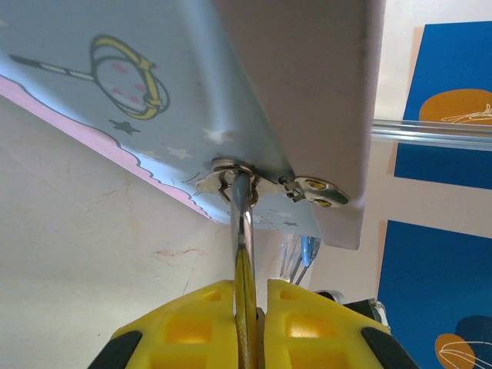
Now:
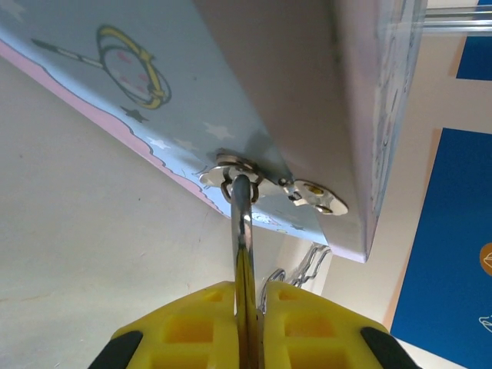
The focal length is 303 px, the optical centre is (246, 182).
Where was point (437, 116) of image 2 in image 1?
[381, 209]
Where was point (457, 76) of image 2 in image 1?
[395, 175]
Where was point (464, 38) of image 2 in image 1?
[396, 144]
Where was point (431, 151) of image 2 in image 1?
[380, 241]
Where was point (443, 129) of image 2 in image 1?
[388, 221]
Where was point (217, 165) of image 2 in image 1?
moved
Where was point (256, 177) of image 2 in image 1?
moved
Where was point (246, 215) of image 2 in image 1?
moved
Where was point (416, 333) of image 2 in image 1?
out of view
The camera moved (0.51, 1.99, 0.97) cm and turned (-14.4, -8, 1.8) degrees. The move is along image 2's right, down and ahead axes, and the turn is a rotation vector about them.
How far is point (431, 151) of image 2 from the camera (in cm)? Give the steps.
Match in image 1: (380, 241)
Lens distortion: small
Corrected for the turn = (380, 241) rotated by (14.4, 8, -1.8) degrees = (432, 160)
Disparity in y = 160 − 151 = 9 px, too small to triangulate
Depth ≈ 59.8 cm
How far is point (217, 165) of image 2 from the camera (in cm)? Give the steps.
Match in image 1: it moved, so can't triangulate
Depth ≈ 8.7 cm
